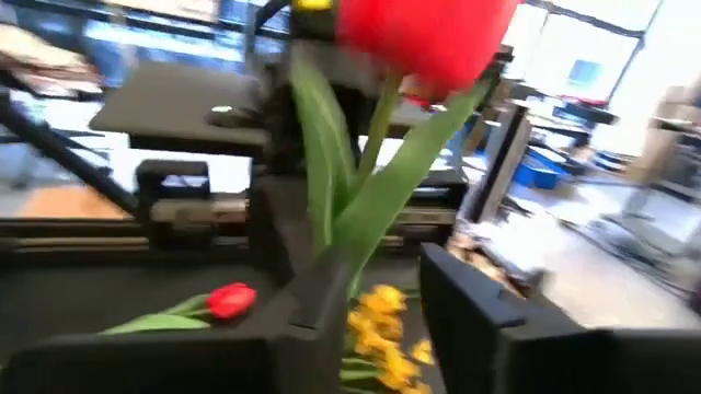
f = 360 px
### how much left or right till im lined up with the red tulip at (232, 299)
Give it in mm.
With respect to the gripper tips, the lateral displacement of the red tulip at (232, 299) is 158 mm to the left.

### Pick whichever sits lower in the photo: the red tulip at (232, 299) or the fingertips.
In the photo, the red tulip at (232, 299) appears lower than the fingertips.

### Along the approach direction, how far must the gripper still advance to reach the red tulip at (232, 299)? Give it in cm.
Looking down the gripper's axis, the fingertips are behind the red tulip at (232, 299) by 25.5 cm.

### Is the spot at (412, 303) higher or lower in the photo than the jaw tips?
In the photo, the spot at (412, 303) appears lower than the jaw tips.

